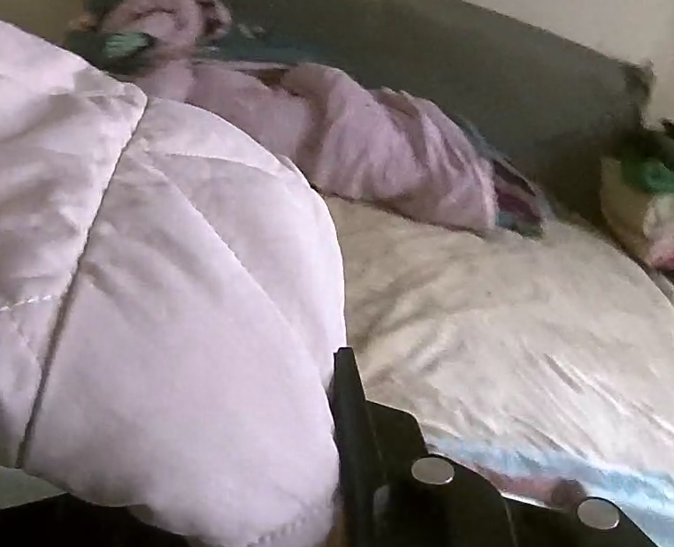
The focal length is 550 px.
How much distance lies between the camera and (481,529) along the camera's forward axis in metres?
0.067

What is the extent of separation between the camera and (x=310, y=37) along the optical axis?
5.746 ft

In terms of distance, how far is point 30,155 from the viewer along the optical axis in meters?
0.076

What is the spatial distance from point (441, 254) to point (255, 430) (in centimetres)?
110.5

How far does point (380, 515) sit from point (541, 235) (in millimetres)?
1518

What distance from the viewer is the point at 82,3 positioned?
6.239 ft

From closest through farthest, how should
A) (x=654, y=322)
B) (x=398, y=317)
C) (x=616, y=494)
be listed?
(x=616, y=494) < (x=398, y=317) < (x=654, y=322)

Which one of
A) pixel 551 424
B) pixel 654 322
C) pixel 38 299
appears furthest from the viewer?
pixel 654 322

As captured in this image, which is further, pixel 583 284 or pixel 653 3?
pixel 653 3

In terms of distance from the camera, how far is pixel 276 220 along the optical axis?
0.096 m

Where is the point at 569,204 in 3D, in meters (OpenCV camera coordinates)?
(0.880, -0.246, 1.904)

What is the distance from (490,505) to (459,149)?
1248 millimetres

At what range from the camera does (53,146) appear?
0.258ft

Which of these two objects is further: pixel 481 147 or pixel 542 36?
pixel 542 36

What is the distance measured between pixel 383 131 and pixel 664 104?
1.530m

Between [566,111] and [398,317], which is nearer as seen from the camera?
[398,317]

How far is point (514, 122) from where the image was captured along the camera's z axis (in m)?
1.810

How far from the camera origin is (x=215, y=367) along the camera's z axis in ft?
0.241

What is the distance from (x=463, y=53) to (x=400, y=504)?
6.339 ft

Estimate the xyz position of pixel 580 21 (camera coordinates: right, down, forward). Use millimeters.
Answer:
(1005, -981, 1854)

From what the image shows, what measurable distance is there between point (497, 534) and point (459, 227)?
1292mm

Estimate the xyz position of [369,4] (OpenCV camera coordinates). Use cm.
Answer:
(13.2, -94.8, 175.8)

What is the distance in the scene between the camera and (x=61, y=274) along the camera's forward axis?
0.218ft
